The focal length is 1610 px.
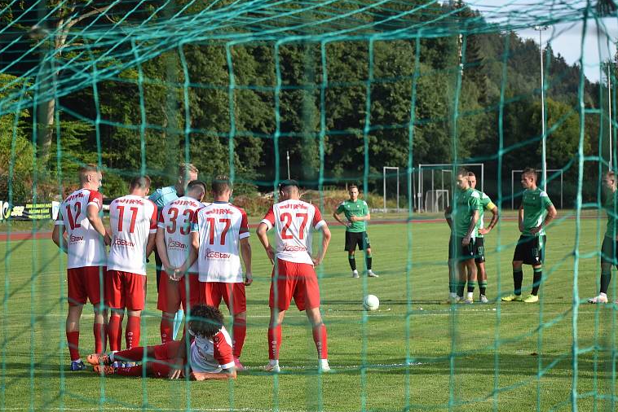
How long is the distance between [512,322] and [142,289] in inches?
216

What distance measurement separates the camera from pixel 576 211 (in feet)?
28.9

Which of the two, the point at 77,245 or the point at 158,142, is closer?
the point at 77,245

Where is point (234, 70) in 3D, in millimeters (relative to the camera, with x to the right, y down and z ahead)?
(-3670, -6678, 78974)

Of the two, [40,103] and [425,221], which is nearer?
[40,103]

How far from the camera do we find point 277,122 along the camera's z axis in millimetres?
11951

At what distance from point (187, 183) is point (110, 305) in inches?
50.2

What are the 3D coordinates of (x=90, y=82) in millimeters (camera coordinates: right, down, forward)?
(-1562, -882, 11455)

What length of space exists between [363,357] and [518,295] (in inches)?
318

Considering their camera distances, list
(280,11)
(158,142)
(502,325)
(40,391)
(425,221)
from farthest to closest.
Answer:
1. (425,221)
2. (158,142)
3. (502,325)
4. (280,11)
5. (40,391)

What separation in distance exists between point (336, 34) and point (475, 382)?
2901 millimetres

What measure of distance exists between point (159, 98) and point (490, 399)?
175ft

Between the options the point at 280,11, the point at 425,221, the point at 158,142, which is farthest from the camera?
the point at 425,221

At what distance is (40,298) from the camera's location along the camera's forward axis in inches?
914

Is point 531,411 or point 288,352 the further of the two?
point 288,352

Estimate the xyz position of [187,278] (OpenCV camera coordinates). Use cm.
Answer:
(-104, 62, 1366)

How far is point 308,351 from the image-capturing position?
15.3 m

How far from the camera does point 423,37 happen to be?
34.9 feet

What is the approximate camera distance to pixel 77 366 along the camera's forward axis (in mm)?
13811

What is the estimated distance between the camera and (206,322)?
12594 millimetres

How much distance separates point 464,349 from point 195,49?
52924mm

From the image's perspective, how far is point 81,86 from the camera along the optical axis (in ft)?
38.3

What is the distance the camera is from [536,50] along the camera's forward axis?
73.4 m
